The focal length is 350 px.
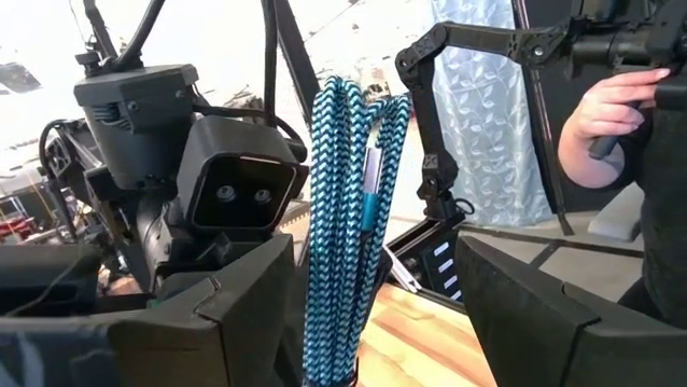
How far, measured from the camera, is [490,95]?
2493 millimetres

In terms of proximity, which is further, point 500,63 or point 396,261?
point 500,63

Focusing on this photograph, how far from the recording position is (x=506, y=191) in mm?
2720

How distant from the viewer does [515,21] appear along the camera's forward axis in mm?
2234

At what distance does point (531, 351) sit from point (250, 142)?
13.0 centimetres

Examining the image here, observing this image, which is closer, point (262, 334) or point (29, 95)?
point (262, 334)

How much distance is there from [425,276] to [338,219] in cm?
77.1

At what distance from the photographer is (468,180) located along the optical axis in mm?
3009

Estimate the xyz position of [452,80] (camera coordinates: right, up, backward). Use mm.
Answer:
(841, 869, -2676)

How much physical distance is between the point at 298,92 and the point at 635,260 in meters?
2.212

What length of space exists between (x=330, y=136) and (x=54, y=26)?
5.023 metres

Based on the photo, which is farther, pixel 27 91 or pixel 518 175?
pixel 27 91

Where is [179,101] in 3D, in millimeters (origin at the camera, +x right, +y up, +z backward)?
(-91, 51, -193)

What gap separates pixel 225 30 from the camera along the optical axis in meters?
4.362

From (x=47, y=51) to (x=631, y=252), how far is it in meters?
5.583

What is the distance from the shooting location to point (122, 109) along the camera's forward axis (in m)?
0.179

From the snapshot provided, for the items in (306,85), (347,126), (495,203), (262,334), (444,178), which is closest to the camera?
(262,334)

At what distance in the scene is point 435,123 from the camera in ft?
2.757

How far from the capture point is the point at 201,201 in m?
0.154

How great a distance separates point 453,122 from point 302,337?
2.927 meters

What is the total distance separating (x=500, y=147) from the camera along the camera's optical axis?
2613 millimetres

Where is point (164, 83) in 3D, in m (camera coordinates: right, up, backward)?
(-0.096, 0.059, -0.186)

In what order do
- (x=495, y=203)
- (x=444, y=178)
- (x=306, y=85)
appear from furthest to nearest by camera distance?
(x=495, y=203) > (x=444, y=178) > (x=306, y=85)
